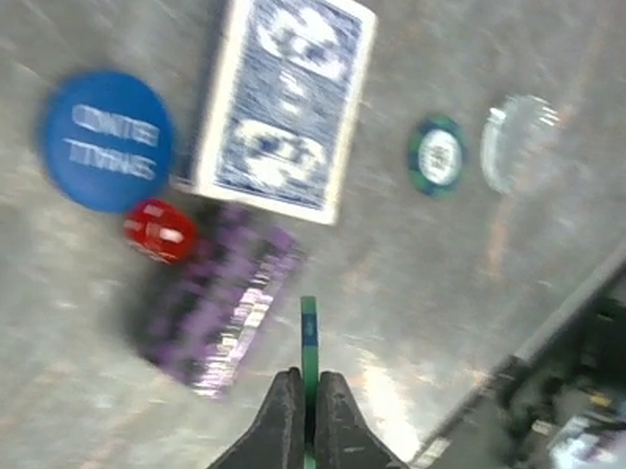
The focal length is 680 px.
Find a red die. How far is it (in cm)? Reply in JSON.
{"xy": [160, 229], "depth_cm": 24.3}
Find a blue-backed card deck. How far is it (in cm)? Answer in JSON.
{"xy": [298, 32], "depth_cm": 25.8}
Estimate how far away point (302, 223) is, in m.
0.303
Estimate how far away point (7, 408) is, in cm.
23.8
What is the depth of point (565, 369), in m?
0.461
